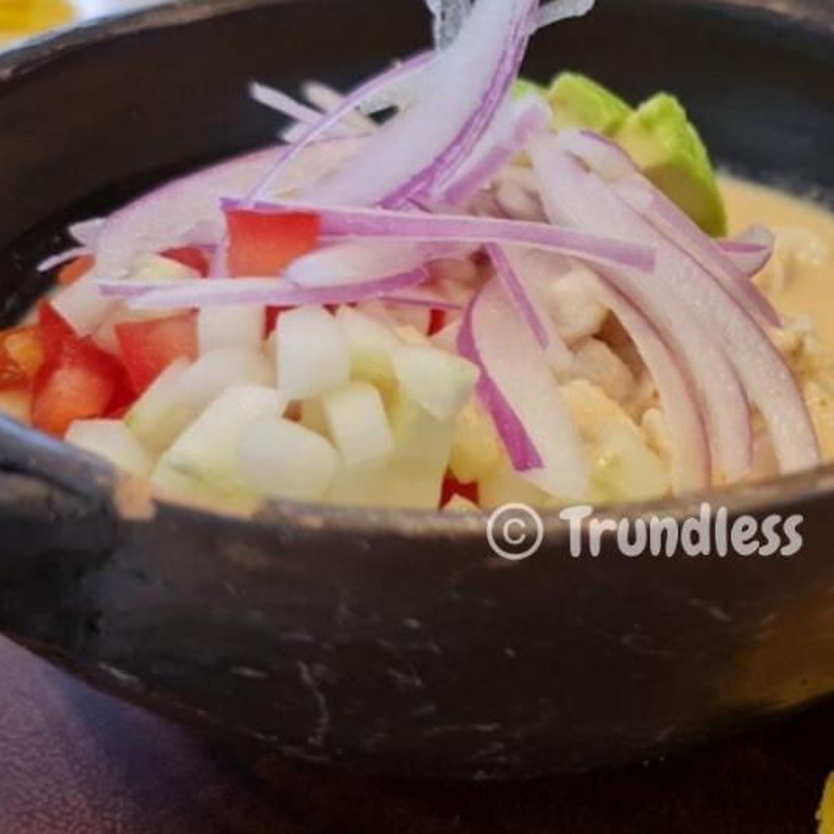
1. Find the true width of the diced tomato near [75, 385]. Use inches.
0.5 in
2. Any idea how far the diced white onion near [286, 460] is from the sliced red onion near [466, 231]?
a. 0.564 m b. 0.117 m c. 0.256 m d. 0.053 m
d
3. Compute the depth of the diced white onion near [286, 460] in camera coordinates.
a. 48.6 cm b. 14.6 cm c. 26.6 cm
c
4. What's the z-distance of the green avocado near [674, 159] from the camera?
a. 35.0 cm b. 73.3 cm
a
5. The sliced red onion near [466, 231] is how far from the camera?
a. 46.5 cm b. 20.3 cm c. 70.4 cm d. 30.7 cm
d
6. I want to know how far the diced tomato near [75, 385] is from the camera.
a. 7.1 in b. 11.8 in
b
